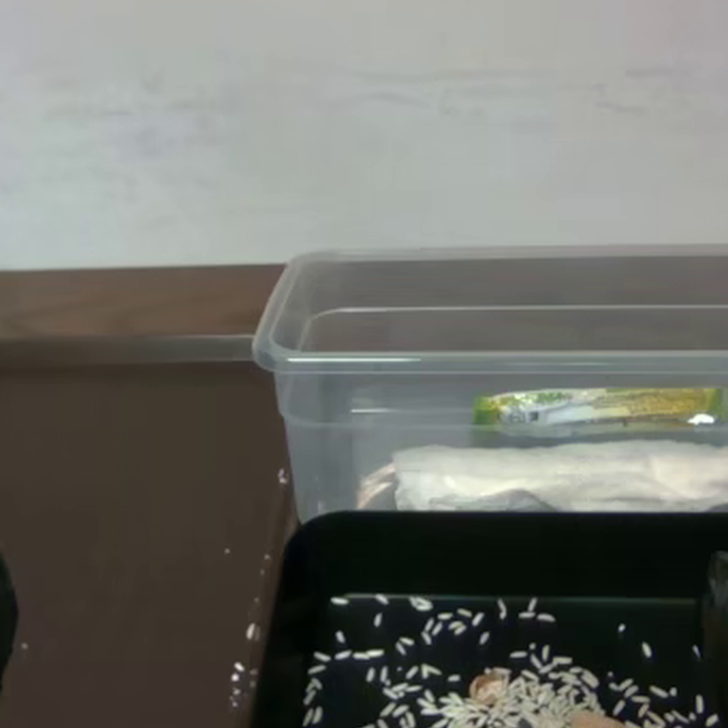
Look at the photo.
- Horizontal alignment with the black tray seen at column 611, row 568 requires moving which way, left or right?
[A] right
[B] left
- A
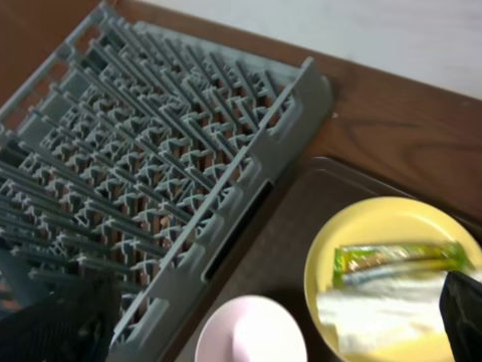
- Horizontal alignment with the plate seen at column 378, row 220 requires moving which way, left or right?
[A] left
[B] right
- B
